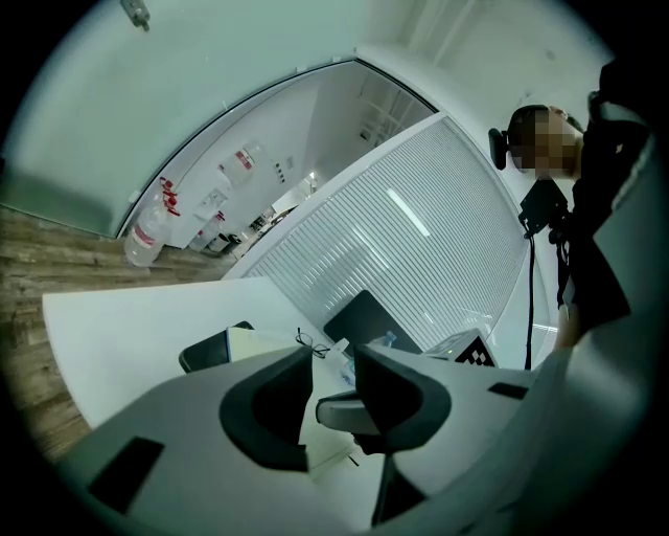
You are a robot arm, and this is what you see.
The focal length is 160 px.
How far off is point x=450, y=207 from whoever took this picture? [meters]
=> Roughly 0.719 meters from the viewpoint.
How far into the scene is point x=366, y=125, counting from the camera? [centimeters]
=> Roughly 237.3 centimeters from the viewpoint.
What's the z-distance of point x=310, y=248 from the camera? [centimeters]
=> Roughly 64.4 centimeters from the viewpoint.
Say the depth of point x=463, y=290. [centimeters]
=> I'd estimate 69.9 centimeters.
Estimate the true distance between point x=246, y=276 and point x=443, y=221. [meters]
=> About 0.983 meters.
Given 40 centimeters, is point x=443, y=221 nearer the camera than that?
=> No
